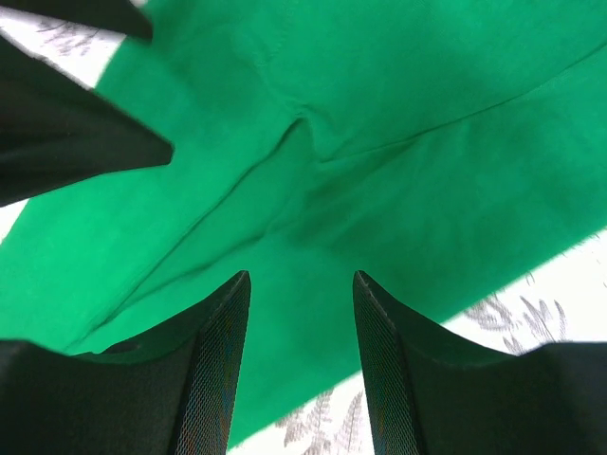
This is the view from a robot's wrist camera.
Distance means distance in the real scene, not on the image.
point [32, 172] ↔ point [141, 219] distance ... 4.3 inches.
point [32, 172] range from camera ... 5.1 inches.
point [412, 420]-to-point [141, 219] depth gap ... 6.8 inches.
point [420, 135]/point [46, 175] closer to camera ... Point [46, 175].
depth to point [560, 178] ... 6.1 inches.
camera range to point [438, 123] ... 6.5 inches.
